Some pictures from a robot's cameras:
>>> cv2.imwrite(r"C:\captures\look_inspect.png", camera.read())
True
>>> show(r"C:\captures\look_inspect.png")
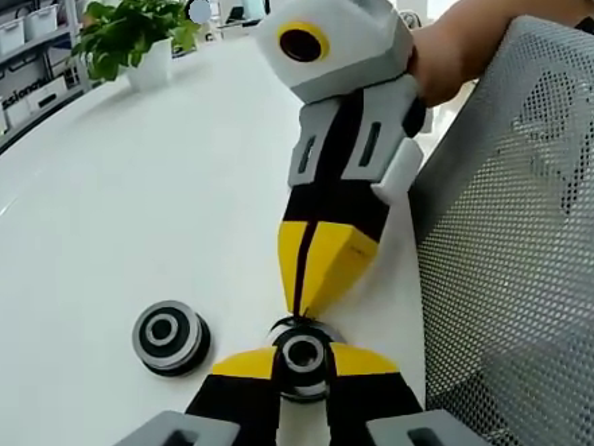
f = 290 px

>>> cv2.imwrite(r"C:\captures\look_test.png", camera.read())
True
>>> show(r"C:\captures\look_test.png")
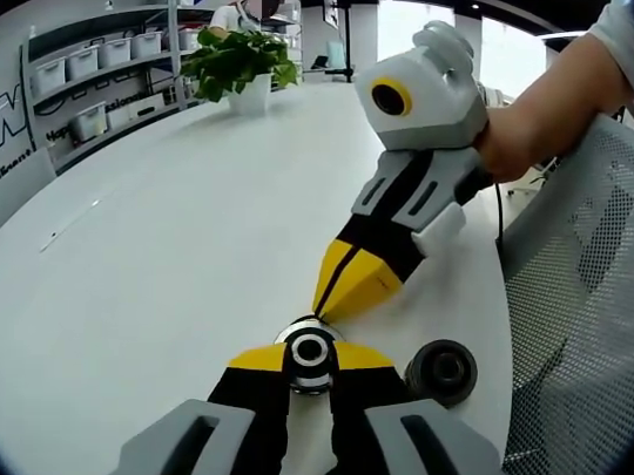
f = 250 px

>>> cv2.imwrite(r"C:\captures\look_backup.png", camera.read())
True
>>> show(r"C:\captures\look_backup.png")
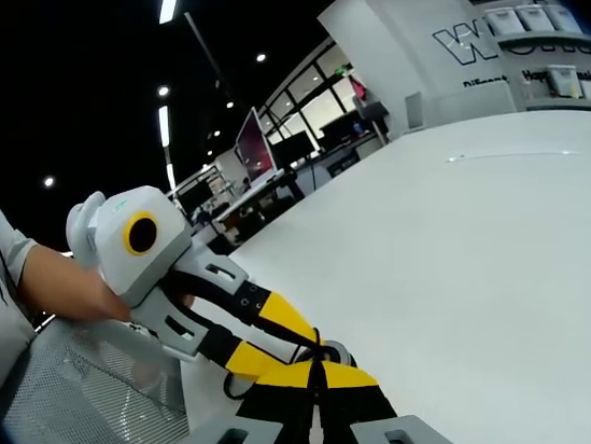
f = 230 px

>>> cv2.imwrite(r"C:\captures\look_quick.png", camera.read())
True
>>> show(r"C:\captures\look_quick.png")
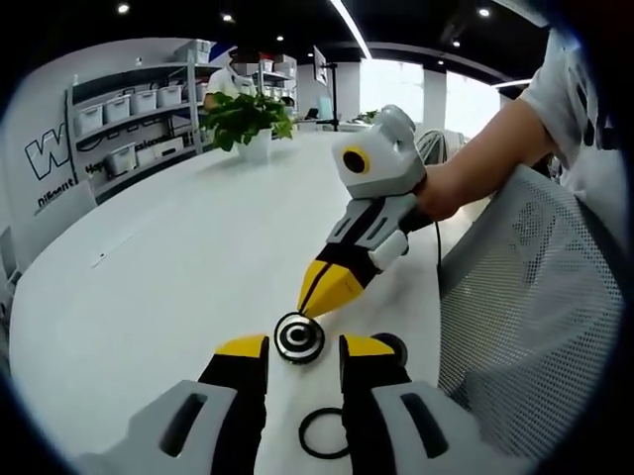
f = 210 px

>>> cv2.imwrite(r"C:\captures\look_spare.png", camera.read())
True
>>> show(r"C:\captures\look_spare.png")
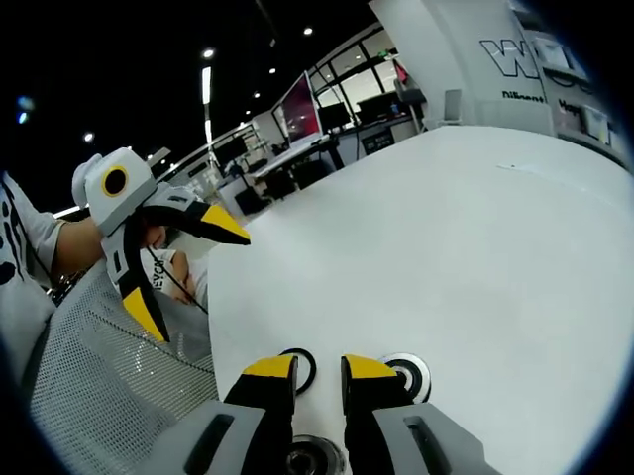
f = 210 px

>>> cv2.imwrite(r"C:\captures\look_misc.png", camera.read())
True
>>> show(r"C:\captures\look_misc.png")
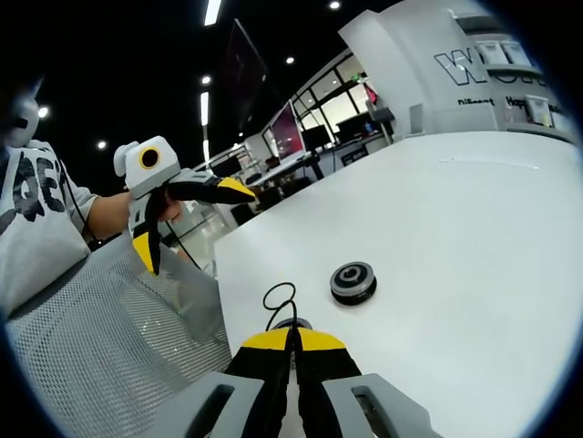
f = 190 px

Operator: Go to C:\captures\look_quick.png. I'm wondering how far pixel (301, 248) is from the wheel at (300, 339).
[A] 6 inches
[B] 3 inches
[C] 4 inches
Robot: A
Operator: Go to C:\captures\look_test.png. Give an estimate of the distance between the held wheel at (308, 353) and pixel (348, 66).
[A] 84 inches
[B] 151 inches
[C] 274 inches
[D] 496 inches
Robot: A
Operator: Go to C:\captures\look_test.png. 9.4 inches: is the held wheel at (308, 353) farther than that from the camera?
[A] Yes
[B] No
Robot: B
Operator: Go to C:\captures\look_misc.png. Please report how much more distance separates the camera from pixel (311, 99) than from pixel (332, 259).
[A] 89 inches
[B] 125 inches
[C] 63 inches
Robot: B
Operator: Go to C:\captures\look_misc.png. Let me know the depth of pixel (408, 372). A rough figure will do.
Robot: 3 inches
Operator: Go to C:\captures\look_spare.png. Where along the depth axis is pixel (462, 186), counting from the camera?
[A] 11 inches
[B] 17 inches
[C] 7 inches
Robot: A
